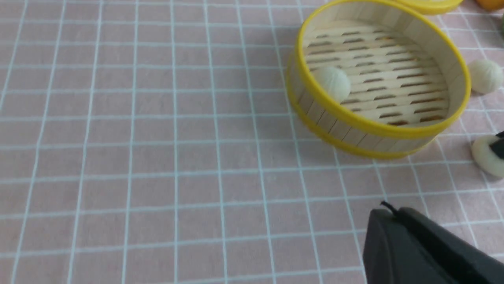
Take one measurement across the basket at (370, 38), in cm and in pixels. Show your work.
True size ≈ 20.5 cm
Edge pixels: (295, 44), (460, 114)
Apparent size = √((460 − 295)² + (114 − 44)²) = 179 px
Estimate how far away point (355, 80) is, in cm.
46.0
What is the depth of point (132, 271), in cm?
34.2
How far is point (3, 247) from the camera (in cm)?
33.6
